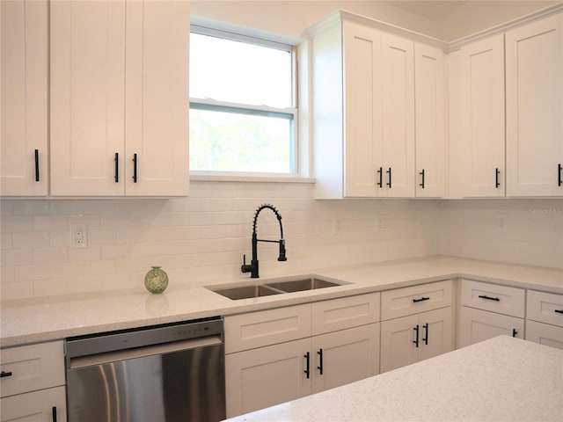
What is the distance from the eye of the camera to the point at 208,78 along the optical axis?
111 inches

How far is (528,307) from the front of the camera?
2607mm

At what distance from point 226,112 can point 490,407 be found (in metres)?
2.32

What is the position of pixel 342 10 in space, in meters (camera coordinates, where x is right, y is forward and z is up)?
(0.38, 2.77, 1.25)

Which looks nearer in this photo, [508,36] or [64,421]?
[64,421]

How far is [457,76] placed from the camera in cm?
331

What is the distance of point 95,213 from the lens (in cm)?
234

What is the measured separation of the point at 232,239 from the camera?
2.77 metres

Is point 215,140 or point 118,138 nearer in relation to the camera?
point 118,138

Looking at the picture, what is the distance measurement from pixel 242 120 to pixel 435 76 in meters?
1.49

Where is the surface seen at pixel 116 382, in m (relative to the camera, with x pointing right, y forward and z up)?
(-0.66, 1.76, -0.68)

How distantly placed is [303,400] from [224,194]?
5.94 ft

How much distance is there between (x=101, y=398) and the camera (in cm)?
174

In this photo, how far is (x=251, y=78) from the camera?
9.84 ft

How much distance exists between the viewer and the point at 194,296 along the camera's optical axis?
2.25 meters

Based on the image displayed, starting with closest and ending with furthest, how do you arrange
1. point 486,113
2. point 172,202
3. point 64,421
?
point 64,421 < point 172,202 < point 486,113

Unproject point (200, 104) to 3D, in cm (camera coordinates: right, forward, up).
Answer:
(-51, 278, 67)

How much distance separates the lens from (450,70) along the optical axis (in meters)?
3.36

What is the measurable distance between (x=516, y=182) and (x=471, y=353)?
2.01 meters

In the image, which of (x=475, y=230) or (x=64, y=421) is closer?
(x=64, y=421)

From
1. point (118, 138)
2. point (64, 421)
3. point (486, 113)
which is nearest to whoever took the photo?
point (64, 421)

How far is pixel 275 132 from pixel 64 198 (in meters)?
1.53

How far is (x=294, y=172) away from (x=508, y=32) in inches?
68.0
